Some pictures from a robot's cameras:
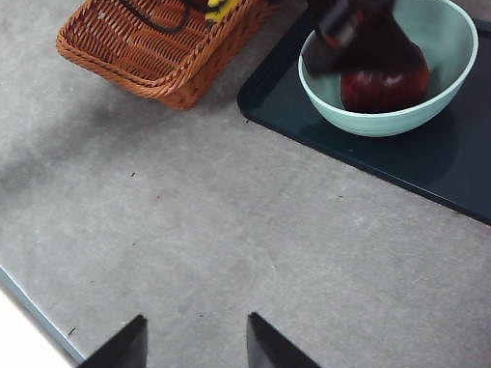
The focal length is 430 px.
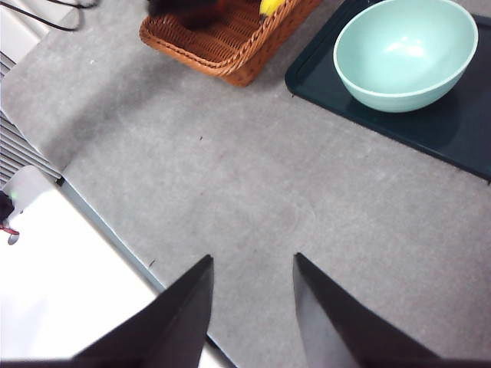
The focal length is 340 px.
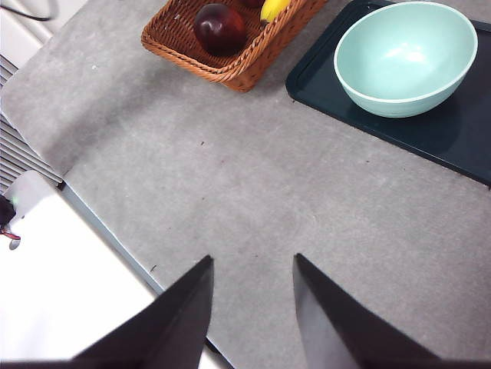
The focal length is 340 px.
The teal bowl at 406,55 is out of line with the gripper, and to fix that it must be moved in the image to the left.
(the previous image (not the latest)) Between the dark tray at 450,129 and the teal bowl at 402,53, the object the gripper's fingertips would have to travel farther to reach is the teal bowl.
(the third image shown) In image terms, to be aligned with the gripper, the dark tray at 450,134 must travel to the left.
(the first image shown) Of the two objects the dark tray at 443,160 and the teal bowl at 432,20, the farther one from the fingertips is the teal bowl.
